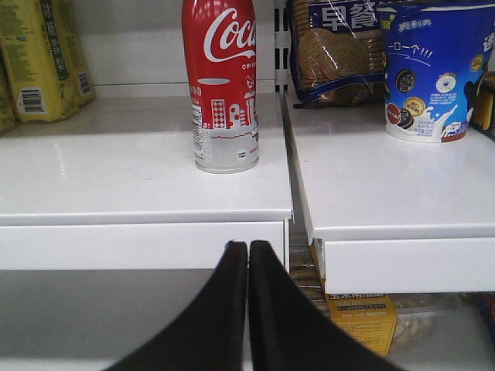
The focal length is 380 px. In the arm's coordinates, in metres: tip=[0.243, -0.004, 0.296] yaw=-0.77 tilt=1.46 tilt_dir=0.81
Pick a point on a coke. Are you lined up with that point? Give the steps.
Coke: at (219, 27)
Where the gripper would land if it went straight down: (253, 360)
Error right in the picture: about -0.015 m
Error up in the picture: about 0.168 m
Picture right, in the arm's axes = (cos(yaw), sin(yaw)) = (cos(-0.77), sin(-0.77)) = (0.718, -0.696)
Picture up, in the arm's axes = (-sin(yaw), cos(yaw)) = (0.696, 0.718)
Move = error right * picture right + error up * picture up = -0.015 * (0.718, -0.696) + 0.168 * (0.696, 0.718) = (0.106, 0.131) m
New position = tip + move = (0.243, -0.004) + (0.106, 0.131) = (0.349, 0.127) m
Distance to move = sqrt(0.106^2 + 0.131^2) = 0.169 m
Lined up (within 0.02 m)? 0.169 >= 0.02, so no
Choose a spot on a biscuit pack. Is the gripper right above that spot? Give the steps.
Biscuit pack: at (337, 44)
Where the gripper would land if it went straight down: (253, 360)
Error right in the picture: about 0.099 m
Error up in the picture: about 0.337 m
Picture right, in the arm's axes = (cos(yaw), sin(yaw)) = (cos(-0.77), sin(-0.77)) = (0.718, -0.696)
Picture up, in the arm's axes = (-sin(yaw), cos(yaw)) = (0.696, 0.718)
Move = error right * picture right + error up * picture up = 0.099 * (0.718, -0.696) + 0.337 * (0.696, 0.718) = (0.306, 0.173) m
New position = tip + move = (0.243, -0.004) + (0.306, 0.173) = (0.549, 0.169) m
Distance to move = sqrt(0.306^2 + 0.173^2) = 0.352 m
Lined up (within 0.02 m)? 0.352 >= 0.02, so no
